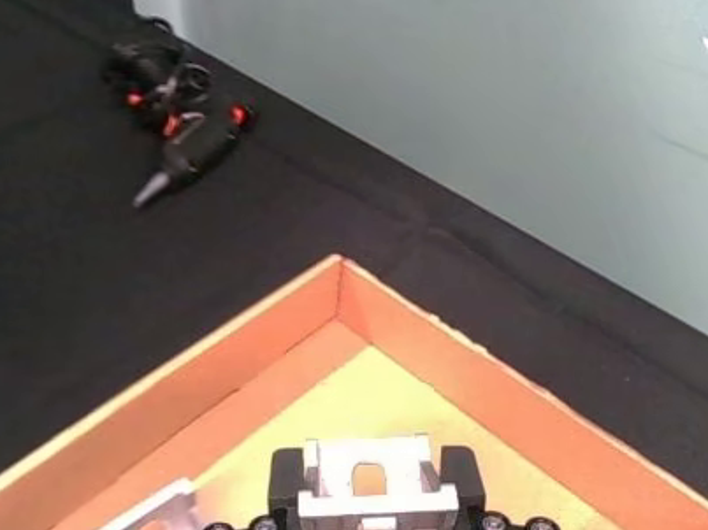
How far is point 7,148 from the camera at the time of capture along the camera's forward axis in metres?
0.432

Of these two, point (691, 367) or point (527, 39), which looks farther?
point (527, 39)

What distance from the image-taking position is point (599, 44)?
61.1 centimetres

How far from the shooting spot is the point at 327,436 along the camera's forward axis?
0.300m

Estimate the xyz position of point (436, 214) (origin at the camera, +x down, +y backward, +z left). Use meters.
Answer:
(-0.030, -0.420, -0.049)

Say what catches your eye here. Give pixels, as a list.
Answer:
- silver angle iron [369,497]

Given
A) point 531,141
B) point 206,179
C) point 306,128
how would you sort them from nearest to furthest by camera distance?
point 206,179 < point 306,128 < point 531,141

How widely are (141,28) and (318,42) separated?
0.414 m

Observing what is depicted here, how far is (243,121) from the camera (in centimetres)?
46.9

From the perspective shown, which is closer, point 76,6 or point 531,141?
point 76,6

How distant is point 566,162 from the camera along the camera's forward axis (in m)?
0.692

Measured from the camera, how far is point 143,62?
1.473 ft

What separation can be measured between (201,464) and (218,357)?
44mm

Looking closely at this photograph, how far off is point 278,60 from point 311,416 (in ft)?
2.359

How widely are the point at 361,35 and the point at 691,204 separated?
40.3 cm

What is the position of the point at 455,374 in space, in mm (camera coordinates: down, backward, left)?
(48, -309, -44)

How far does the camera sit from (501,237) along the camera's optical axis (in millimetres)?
409

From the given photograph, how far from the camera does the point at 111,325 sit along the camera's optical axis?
334 mm
